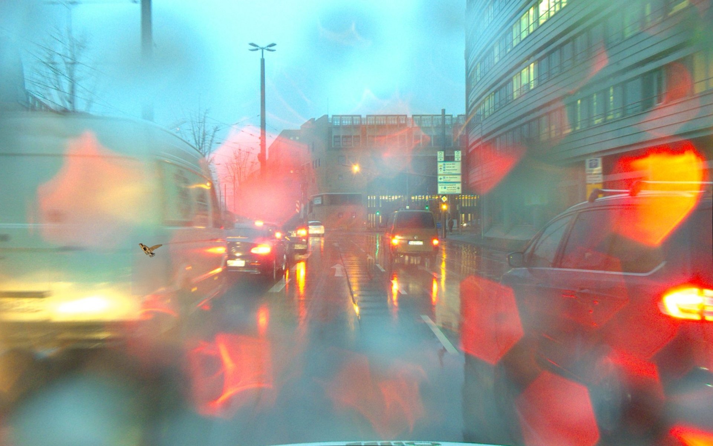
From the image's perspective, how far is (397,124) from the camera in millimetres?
56154

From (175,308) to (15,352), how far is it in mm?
1514

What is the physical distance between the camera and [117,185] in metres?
5.91

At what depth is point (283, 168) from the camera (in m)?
29.3

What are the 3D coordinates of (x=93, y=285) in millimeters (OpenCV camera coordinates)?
(-2608, 616, 5825)

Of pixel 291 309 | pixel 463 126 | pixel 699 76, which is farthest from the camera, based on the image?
pixel 463 126

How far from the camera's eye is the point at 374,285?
2143 centimetres

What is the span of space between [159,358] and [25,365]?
1.24m

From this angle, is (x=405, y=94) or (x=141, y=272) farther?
(x=405, y=94)

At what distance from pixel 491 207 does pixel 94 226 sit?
27.8 m

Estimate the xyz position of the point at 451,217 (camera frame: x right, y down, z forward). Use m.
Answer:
(8.31, -0.15, 56.23)

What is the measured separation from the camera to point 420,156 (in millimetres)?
56295

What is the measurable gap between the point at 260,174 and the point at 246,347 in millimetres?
16498

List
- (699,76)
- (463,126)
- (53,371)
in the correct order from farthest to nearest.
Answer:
1. (463,126)
2. (699,76)
3. (53,371)

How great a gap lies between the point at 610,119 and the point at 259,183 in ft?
52.3

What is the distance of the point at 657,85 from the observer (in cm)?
2243

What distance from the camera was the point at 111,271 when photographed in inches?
232

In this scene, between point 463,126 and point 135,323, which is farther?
point 463,126

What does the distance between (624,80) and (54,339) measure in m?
22.2

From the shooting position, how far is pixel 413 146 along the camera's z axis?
56.3 meters

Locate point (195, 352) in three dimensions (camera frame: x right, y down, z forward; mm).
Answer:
(-1660, 1257, 5969)

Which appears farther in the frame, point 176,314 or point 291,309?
point 291,309

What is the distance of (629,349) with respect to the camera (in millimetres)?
4051
